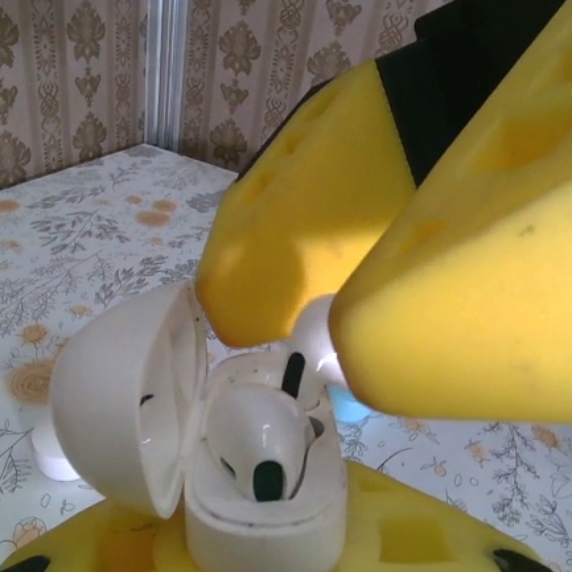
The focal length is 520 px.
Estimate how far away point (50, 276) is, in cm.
46.8
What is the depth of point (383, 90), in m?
0.110
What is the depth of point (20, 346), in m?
0.385
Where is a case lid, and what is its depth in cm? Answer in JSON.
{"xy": [128, 381], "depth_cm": 5.6}
